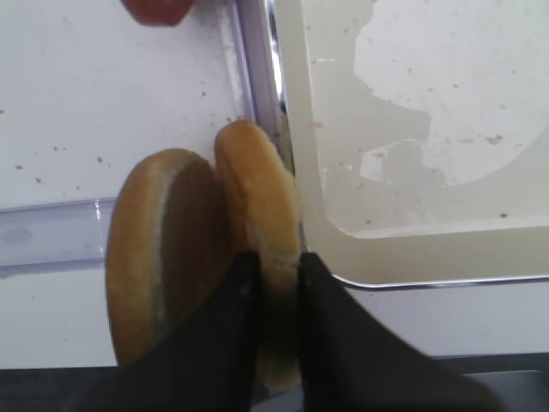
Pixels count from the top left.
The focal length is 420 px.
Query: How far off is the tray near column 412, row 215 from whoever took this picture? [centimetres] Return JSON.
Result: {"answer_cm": 18.3}
